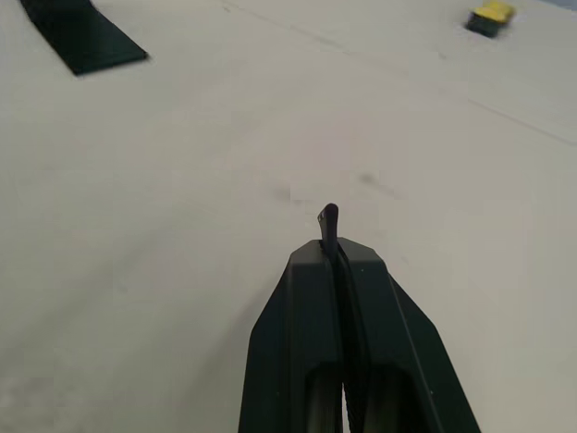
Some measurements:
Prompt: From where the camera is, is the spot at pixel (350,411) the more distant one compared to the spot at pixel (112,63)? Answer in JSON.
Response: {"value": false}

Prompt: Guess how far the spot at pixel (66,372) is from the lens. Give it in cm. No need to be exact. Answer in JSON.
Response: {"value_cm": 13}

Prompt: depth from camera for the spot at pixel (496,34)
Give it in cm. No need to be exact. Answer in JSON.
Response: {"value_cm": 40}

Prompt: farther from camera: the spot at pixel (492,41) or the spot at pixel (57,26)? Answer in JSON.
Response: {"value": "spot at pixel (492,41)"}

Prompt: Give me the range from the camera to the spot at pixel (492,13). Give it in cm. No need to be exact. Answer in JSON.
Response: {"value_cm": 40}

